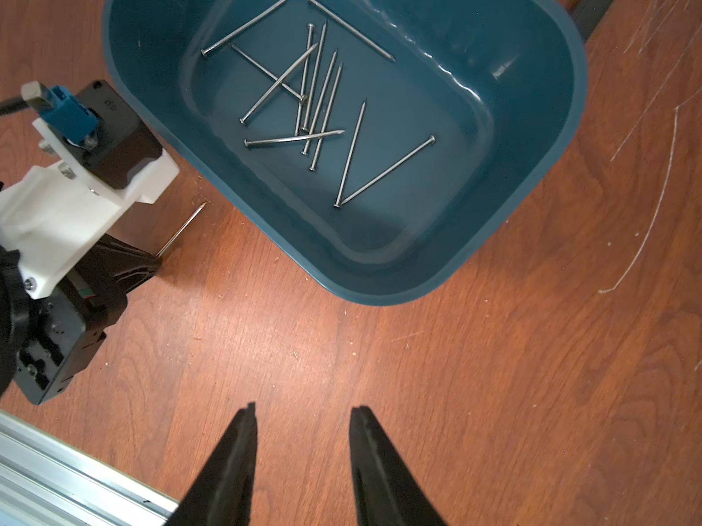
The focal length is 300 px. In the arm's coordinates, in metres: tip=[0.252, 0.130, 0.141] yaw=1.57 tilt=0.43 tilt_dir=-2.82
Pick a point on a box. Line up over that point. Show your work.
Box: pixel (559, 136)
Where the gripper would land: (335, 322)
Offset right in the image ≈ 0.104 m
Offset up in the image ≈ 0.101 m
Image right, in the arm's axes = (cos(yaw), sin(yaw)) = (cos(1.57), sin(1.57)) = (0.001, 1.000)
Image up, in the arm's axes = (-sin(yaw), cos(yaw)) = (-1.000, 0.001)
Move = offset right × image right + offset up × image up = 0.104 × (0.001, 1.000) + 0.101 × (-1.000, 0.001) = (-0.101, 0.104) m
Goal = tip + move = (0.252, 0.130) + (-0.101, 0.104) = (0.151, 0.234) m
Distance to move = √((-0.101)² + 0.104²) = 0.145 m
Lined up already (within 0.02 m)? 0.145 ≥ 0.02, so no
